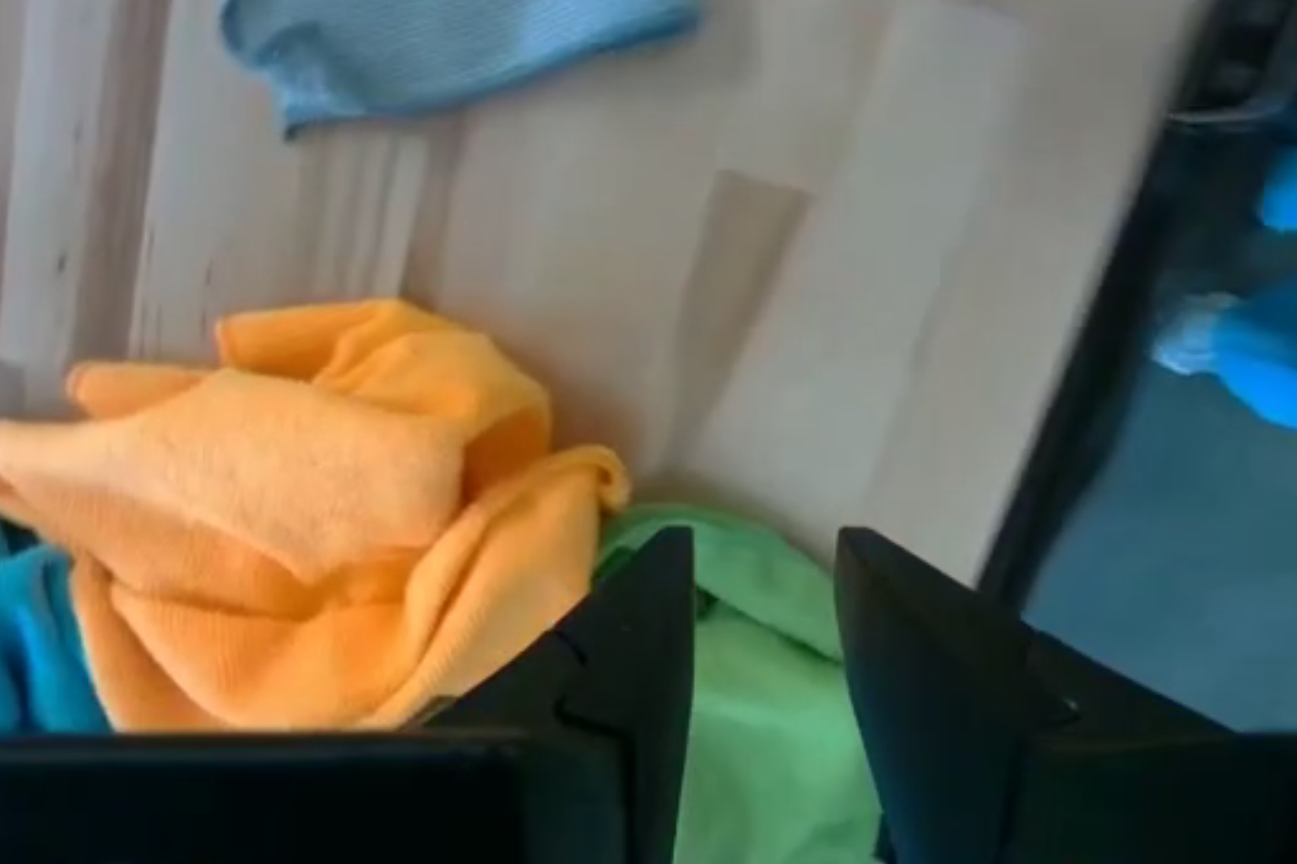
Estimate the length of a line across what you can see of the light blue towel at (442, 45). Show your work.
Actual size ≈ 12.8 cm
Endpoints: (229, 45), (632, 45)
Size in pixels = 632 - 229 = 403 px
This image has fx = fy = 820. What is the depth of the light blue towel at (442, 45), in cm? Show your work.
Depth = focal length × actual size / size in pixels = 820 × 12.8 / 403 = 26.0 cm
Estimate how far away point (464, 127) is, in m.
0.264
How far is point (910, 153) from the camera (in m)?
0.266
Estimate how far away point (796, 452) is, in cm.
29.1
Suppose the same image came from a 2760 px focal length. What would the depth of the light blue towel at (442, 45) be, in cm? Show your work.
Depth = focal length × actual size / size in pixels = 2760 × 12.8 / 403 = 87.7 cm
